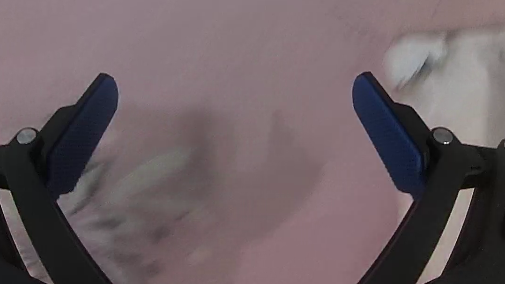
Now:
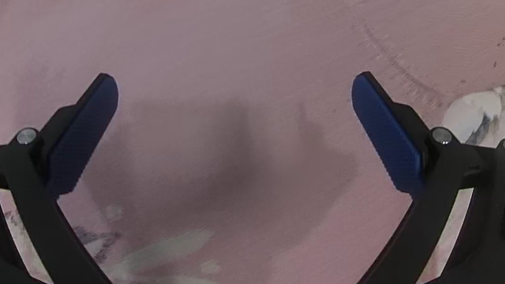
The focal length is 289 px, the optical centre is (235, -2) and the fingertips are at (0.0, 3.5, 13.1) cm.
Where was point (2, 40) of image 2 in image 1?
[7, 7]
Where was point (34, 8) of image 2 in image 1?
out of view
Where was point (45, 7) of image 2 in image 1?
out of view
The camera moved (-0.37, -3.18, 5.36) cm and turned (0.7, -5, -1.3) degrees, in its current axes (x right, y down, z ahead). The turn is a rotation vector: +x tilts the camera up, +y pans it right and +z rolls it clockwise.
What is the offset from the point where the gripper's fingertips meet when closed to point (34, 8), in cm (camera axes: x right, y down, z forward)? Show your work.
Same point in image 1: out of view, so can't triangulate
Depth ≈ 21.3 cm
Right of the camera ≈ -18.1 cm
Down from the camera ≈ 0.9 cm
From the fingertips = (right, down, depth) - fingertips = (-18.1, 0.9, 21.3) - (0.0, 3.5, 13.1) = (-18.1, -2.6, 8.2) cm
Between the fingers? no
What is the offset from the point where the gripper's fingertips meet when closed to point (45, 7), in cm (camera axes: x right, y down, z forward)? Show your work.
Same point in image 1: out of view, so can't triangulate
Depth ≈ 21.5 cm
Right of the camera ≈ -16.9 cm
Down from the camera ≈ 0.8 cm
From the fingertips = (right, down, depth) - fingertips = (-16.9, 0.8, 21.5) - (0.0, 3.5, 13.1) = (-16.9, -2.7, 8.4) cm
Between the fingers? no
